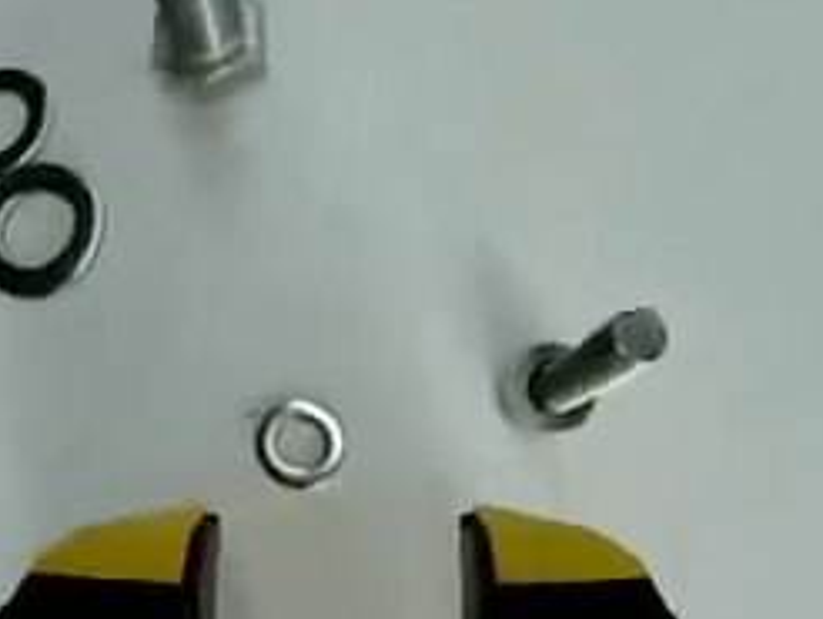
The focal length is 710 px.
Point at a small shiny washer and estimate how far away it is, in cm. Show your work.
Location: (296, 419)
Edge pixels: (255, 443), (342, 443)
Size in pixels = 342 - 255 = 87 px
Actual size ≈ 1.9 cm
Distance = focal length * actual size / size in pixels = 710 * 1.9 / 87 = 15.5 cm
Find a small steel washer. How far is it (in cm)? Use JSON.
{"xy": [5, 85], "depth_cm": 19.0}
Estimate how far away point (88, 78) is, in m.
0.190
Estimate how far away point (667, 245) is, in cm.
16.1
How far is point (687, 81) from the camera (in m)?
0.181
